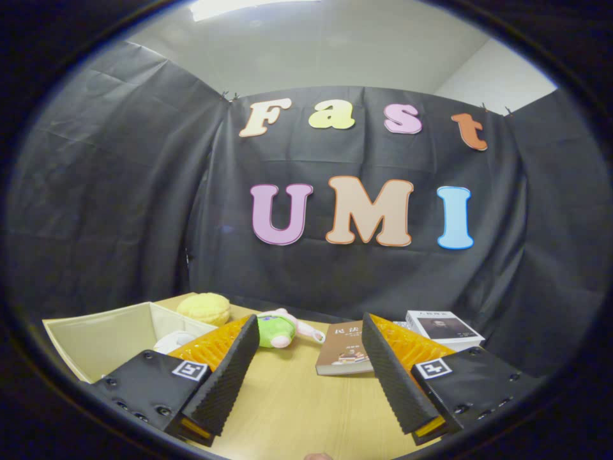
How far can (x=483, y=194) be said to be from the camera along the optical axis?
713 millimetres

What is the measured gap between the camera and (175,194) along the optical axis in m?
0.896

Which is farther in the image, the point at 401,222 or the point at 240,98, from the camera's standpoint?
the point at 240,98

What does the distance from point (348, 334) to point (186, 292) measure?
0.877 m

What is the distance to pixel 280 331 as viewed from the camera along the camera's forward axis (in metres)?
0.431

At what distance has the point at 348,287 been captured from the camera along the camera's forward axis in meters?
0.832

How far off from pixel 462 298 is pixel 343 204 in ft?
2.386

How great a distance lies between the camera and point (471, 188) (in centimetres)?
73.9

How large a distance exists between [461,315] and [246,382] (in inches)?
35.60

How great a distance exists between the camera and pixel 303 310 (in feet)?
2.823

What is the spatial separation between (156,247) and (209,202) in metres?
0.377

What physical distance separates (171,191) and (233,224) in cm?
38.4

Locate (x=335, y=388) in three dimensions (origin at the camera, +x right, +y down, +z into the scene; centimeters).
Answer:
(5.4, 36.7, 30.4)

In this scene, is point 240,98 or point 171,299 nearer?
point 171,299

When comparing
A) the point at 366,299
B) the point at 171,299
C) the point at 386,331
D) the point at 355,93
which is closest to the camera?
the point at 386,331

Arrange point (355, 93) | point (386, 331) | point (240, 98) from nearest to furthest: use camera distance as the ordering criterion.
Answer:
point (386, 331) → point (355, 93) → point (240, 98)

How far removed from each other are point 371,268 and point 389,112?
0.938 m

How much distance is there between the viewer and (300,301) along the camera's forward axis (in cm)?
86.8

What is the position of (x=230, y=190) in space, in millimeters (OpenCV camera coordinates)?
(-385, -231, 1002)

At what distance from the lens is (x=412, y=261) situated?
2.554 feet

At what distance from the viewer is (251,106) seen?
43.09 inches

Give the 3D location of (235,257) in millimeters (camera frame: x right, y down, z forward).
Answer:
(-340, 145, 951)

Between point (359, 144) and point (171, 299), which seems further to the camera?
point (359, 144)
